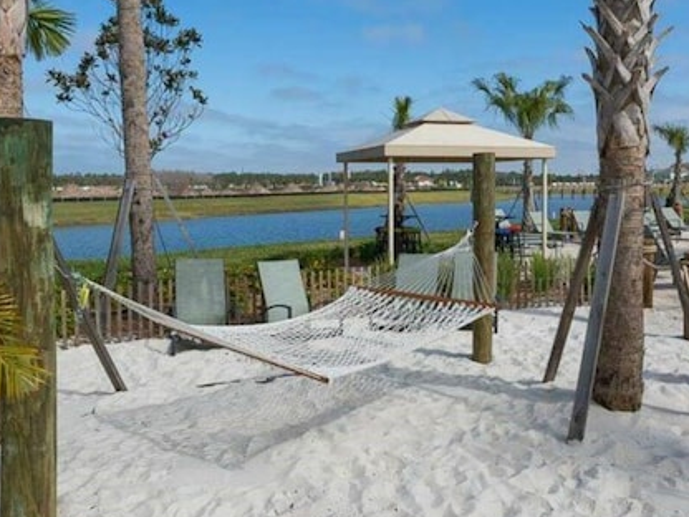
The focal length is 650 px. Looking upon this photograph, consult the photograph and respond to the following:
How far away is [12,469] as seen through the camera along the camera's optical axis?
2395 millimetres

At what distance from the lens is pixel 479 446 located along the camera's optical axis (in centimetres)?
329

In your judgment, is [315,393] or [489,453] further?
[315,393]

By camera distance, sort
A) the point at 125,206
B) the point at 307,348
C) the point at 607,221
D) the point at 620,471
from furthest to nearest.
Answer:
the point at 125,206
the point at 307,348
the point at 607,221
the point at 620,471

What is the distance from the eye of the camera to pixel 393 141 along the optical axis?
312 inches

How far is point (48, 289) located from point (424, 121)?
6.83 meters

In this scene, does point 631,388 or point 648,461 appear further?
point 631,388

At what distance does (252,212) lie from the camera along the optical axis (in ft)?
132

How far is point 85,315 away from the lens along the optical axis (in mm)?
3907

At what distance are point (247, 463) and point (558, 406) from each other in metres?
1.80

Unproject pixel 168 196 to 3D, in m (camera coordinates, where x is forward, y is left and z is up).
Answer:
(5.35, 1.43, 0.51)

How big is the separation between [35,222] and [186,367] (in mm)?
2807

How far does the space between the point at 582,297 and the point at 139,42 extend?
5.29 meters

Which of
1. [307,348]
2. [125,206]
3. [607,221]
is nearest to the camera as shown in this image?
[607,221]

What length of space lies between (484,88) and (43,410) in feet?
50.7

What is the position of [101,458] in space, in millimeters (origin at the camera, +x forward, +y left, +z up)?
(3390, 1209, -996)

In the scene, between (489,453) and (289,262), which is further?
(289,262)

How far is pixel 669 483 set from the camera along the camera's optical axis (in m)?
2.78

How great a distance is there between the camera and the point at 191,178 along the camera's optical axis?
53.5 ft

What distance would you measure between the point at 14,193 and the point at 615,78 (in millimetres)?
2974

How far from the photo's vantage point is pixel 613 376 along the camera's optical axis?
11.8 feet

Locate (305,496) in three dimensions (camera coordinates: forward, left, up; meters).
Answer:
(2.90, 0.16, -1.04)

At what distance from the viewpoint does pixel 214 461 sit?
3.27 m
